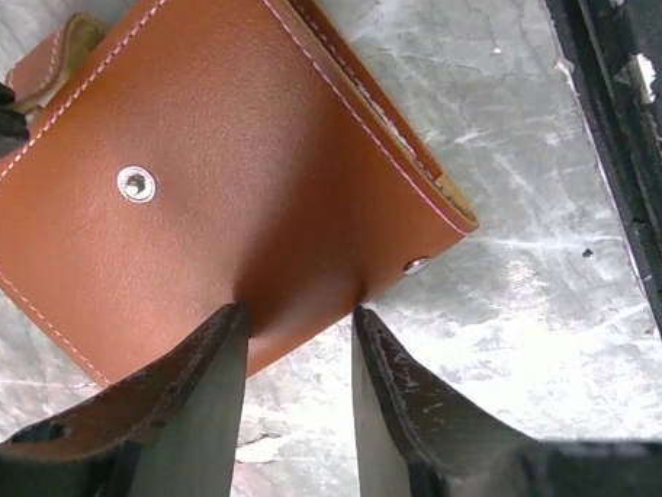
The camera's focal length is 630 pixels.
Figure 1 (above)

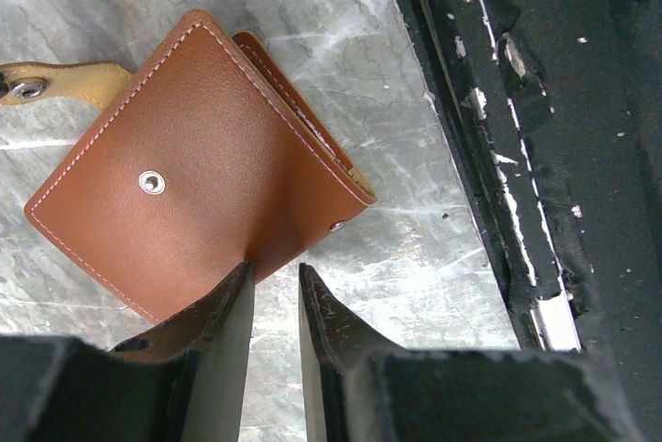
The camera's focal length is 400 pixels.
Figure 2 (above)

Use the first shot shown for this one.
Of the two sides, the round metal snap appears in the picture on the left.
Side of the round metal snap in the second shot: left.
